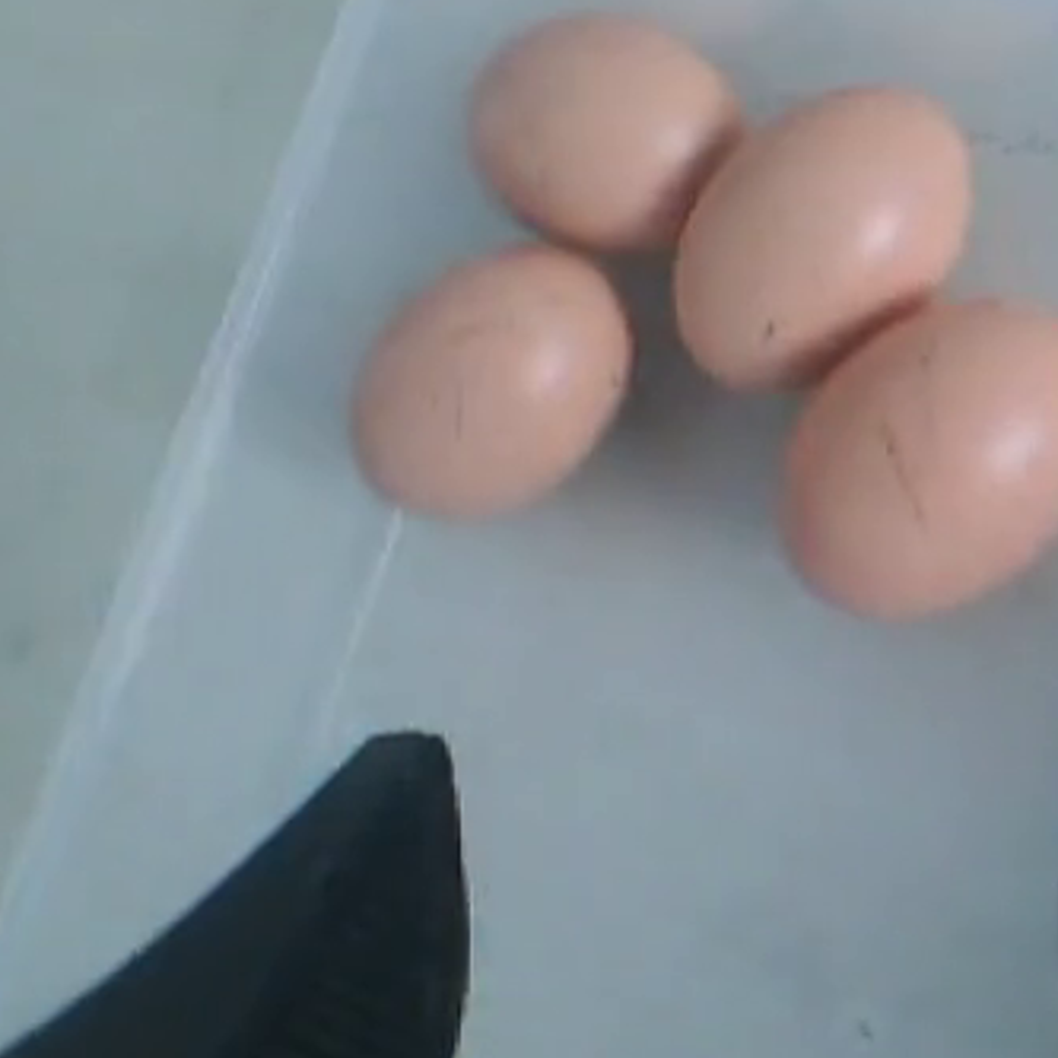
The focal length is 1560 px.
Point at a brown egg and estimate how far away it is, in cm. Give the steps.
Pixel: (942, 462)
Edge pixels: (882, 335), (1004, 579)
Size in pixels = √((1004 − 882)² + (579 − 335)²) = 273 px
Actual size ≈ 4.2 cm
Distance = focal length × actual size / size in pixels = 1560 × 4.2 / 273 = 24.0 cm
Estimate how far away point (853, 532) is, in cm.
23.6
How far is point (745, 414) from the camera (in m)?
0.294
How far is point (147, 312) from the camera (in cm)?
35.7
